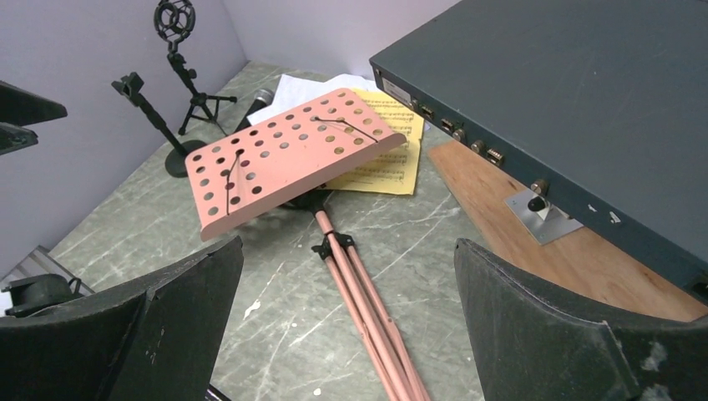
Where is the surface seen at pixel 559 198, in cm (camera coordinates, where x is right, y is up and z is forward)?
(16.3, 0.0, 29.6)

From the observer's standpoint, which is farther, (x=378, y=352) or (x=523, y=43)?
(x=378, y=352)

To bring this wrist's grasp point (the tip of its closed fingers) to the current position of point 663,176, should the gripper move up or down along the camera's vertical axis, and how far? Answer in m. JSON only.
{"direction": "up", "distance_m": 0.035}

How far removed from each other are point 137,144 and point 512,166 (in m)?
0.887

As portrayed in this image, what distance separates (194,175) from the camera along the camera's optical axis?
72.9 centimetres

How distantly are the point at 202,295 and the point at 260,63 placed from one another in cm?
105.9

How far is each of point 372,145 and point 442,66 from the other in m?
0.276

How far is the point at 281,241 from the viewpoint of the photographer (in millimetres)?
671

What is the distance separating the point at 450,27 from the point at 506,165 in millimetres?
197

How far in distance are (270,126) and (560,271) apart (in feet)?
2.028

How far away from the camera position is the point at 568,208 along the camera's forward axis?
295 millimetres

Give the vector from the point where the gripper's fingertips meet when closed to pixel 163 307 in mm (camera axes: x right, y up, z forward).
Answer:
(-43, -8, -61)

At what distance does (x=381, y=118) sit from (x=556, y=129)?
1.720ft

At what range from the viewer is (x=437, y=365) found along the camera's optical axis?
50.1 centimetres

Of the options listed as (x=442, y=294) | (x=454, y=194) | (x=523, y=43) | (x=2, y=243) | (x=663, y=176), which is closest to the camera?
(x=663, y=176)

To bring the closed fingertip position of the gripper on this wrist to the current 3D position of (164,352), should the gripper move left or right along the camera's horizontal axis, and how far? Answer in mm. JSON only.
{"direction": "left", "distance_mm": 43}

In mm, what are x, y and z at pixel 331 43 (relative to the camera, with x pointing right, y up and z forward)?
(-69, 374, 867)

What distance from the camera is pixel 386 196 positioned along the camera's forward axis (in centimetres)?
68.6

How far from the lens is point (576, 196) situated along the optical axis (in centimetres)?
27.9

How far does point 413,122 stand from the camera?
2.565 feet

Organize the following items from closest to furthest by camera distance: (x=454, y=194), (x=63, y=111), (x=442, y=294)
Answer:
(x=63, y=111)
(x=442, y=294)
(x=454, y=194)

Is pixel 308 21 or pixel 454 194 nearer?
pixel 454 194

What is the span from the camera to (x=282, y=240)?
0.673 metres

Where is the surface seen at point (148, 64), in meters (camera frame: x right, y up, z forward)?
(-0.501, 0.316, 0.847)

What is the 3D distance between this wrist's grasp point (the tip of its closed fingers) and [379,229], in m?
0.500

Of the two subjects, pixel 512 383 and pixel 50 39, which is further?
pixel 50 39

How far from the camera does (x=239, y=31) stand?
1.012m
